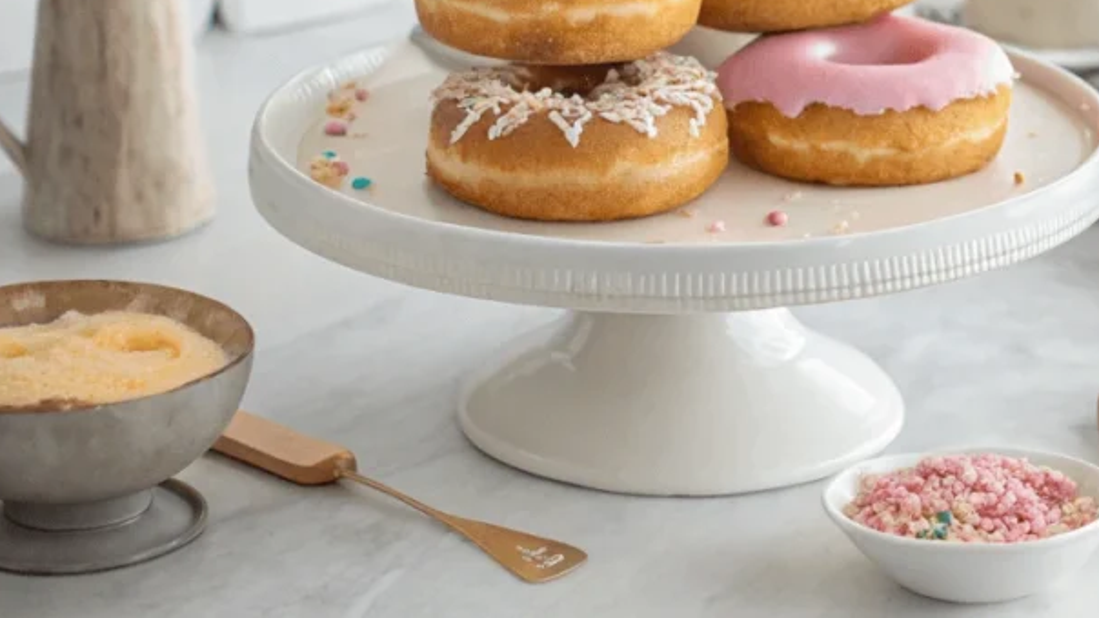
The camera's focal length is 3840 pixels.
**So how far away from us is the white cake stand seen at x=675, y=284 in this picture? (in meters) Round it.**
1.18 m

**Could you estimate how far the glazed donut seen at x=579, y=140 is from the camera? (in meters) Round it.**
1.21 m

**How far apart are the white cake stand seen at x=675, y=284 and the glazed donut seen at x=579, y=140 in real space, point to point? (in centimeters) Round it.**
6 cm

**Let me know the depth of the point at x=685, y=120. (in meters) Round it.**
1.23 m

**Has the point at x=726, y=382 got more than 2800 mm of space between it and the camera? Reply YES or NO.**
NO

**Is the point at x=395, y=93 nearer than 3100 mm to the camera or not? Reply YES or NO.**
YES

